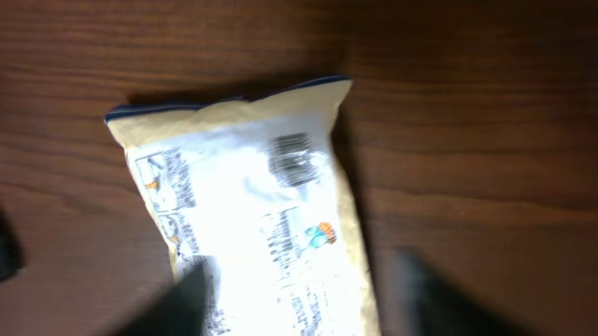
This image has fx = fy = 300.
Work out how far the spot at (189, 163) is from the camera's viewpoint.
Roughly 15.3 cm from the viewpoint.

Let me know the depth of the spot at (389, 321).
About 20.3 cm.

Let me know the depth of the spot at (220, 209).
Estimated at 15.8 cm.

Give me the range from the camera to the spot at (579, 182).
Roughly 18.1 cm from the viewpoint.

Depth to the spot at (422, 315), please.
Close to 7.4 cm.

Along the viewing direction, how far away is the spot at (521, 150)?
Around 18.0 cm.

